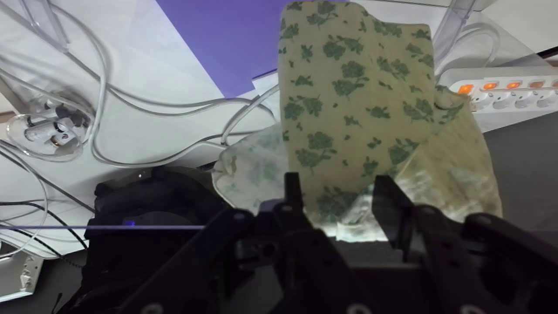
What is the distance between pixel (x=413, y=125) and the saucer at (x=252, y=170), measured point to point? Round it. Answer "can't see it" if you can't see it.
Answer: can't see it
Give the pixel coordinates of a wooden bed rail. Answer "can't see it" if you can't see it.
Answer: can't see it
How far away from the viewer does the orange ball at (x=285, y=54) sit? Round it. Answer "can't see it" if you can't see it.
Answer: can't see it
